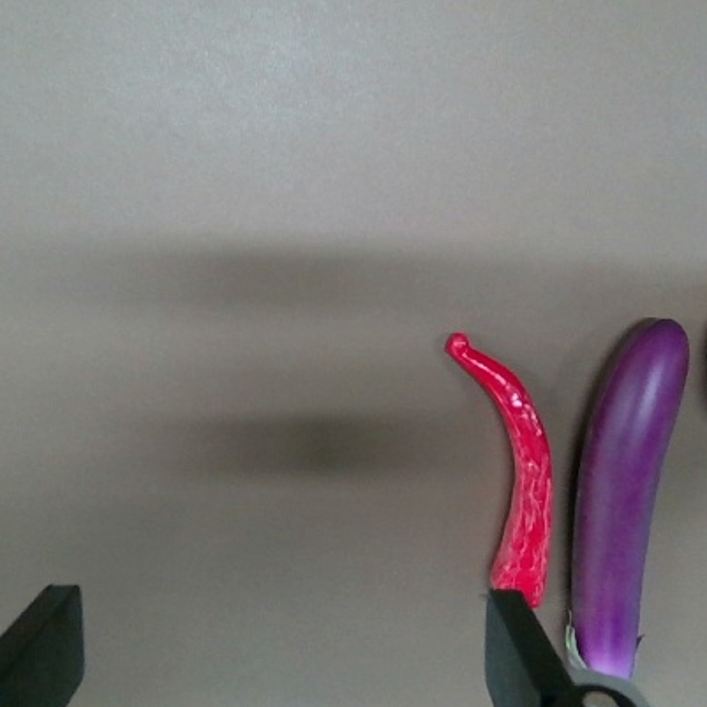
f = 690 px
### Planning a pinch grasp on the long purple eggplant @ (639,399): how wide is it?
About 3.7 cm.

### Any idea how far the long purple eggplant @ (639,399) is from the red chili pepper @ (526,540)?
roughly 9.5 cm

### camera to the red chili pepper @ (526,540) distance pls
36.1 cm from the camera.

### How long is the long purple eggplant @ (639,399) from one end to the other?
around 19.4 cm

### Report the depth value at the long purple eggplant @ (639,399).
Maybe 33.4 cm.

